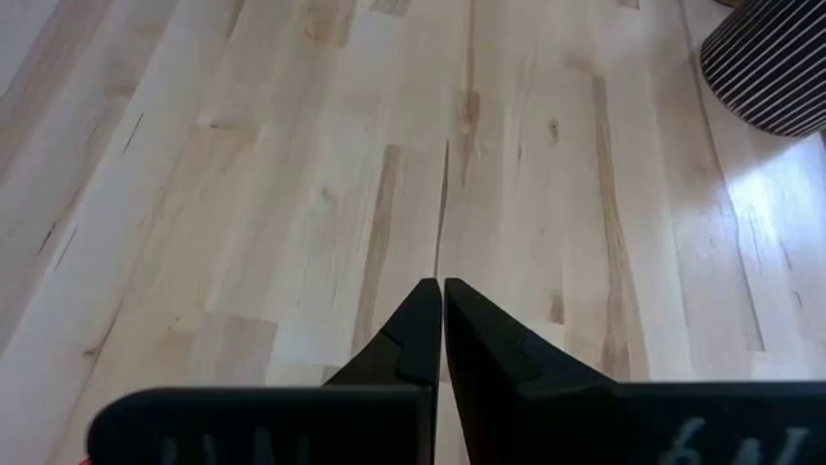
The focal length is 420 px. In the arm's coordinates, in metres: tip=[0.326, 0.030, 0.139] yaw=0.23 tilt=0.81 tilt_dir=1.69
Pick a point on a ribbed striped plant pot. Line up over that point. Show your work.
Ribbed striped plant pot: at (764, 49)
Where the gripper would land: (399, 374)
Error right in the picture ≈ 0.280 m
Error up in the picture ≈ 0.239 m
Picture right, in the arm's axes = (cos(yaw), sin(yaw)) = (cos(0.23), sin(0.23)) = (0.974, 0.228)
Picture up, in the arm's axes = (-sin(yaw), cos(yaw)) = (-0.228, 0.974)
Move = error right × picture right + error up × picture up = 0.280 × (0.974, 0.228) + 0.239 × (-0.228, 0.974) = (0.218, 0.297) m
Target = tip + move = (0.326, 0.030) + (0.218, 0.297) = (0.544, 0.327) m
Distance to move = √(0.218² + 0.297²) = 0.368 m
Lined up to begin with (within 0.02 m)? 0.368 ≥ 0.02, so no
